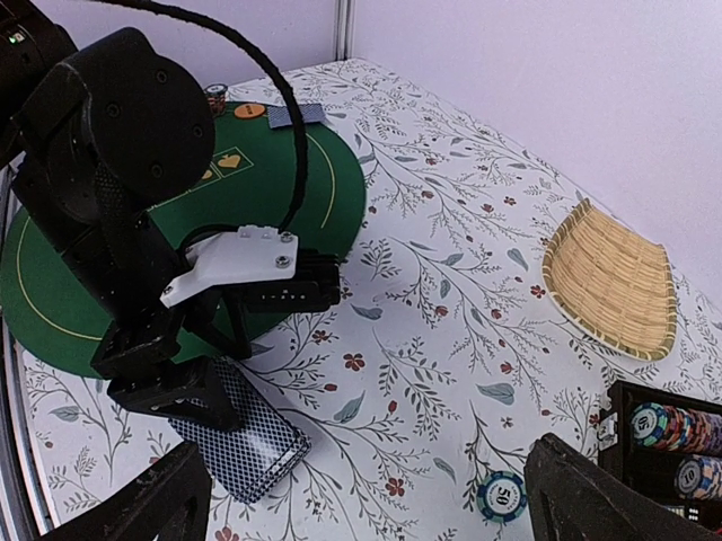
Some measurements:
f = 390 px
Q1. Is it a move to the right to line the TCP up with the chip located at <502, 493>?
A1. yes

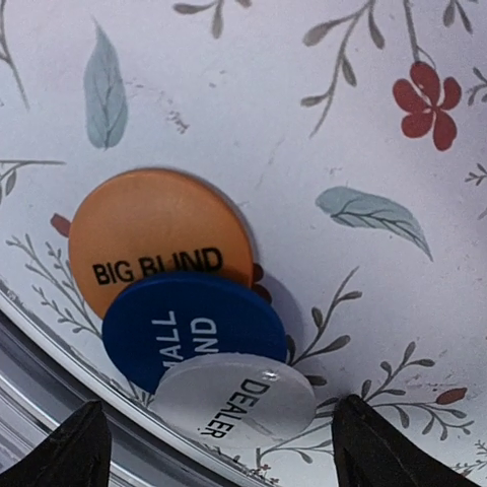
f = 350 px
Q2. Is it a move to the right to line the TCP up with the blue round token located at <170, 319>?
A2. no

